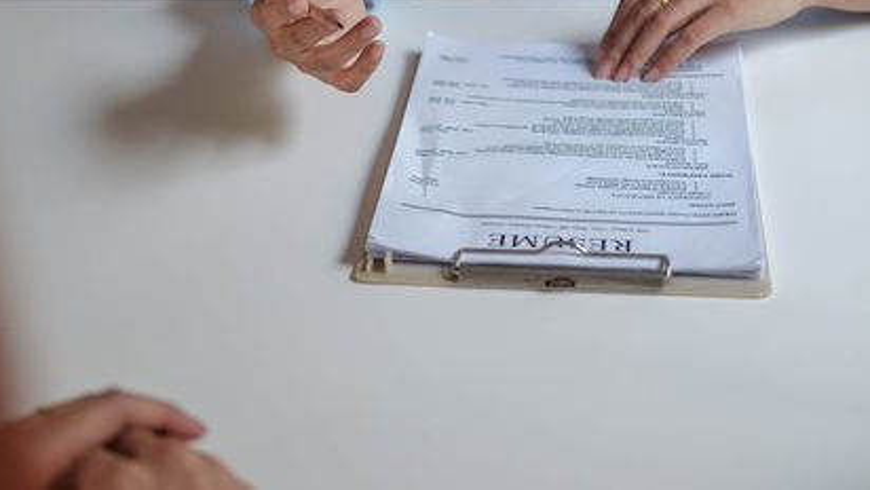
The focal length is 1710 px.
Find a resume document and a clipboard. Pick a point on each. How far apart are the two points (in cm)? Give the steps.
Resume document: pixel (571, 161), depth ≈ 100.5 cm
Clipboard: pixel (556, 273), depth ≈ 92.0 cm
Gap across the image ≈ 6.6 cm
Depth gap = 100.5 - 92.0 = 8.5 cm
Straight-line distance = √(gap across the image² + depth gap²) = √(6.6² + 8.5²) = 10.8 cm
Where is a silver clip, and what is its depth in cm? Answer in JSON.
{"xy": [562, 267], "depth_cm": 92.4}
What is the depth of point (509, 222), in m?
0.955
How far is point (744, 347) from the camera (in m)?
0.885
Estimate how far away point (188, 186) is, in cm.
101.9
